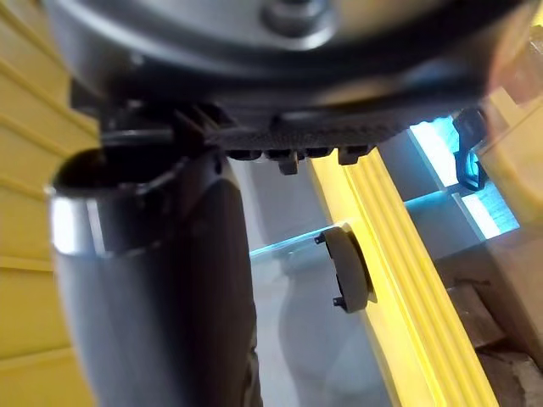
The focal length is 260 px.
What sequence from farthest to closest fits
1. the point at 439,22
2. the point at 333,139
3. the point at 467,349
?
the point at 467,349 → the point at 333,139 → the point at 439,22

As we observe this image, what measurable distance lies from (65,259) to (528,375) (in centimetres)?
56.0

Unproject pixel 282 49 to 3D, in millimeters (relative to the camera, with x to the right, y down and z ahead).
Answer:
(1, -28, 44)

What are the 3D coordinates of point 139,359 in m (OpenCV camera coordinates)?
(-0.026, 0.028, 0.048)

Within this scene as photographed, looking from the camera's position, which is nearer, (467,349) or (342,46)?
(342,46)

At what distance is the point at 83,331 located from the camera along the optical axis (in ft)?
0.153

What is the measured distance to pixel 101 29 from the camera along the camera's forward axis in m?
0.043

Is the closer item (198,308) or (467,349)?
(198,308)

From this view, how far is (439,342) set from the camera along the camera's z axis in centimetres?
22.6

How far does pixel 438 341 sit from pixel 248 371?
0.738 feet

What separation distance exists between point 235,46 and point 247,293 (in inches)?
2.53

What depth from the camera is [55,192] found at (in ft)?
0.135

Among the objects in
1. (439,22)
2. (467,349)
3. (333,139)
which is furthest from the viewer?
(467,349)

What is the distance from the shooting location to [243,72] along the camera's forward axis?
0.152ft

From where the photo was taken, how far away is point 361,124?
0.207ft

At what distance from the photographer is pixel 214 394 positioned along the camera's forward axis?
6.0cm

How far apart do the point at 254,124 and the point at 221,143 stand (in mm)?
18

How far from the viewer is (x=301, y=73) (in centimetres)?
4.7

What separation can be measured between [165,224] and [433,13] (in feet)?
0.195

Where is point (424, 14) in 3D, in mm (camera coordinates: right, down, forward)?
(26, -34, 44)

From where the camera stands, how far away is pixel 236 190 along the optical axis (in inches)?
2.86

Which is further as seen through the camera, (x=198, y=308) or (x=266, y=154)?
(x=266, y=154)

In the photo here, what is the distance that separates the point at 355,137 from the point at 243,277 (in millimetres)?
52
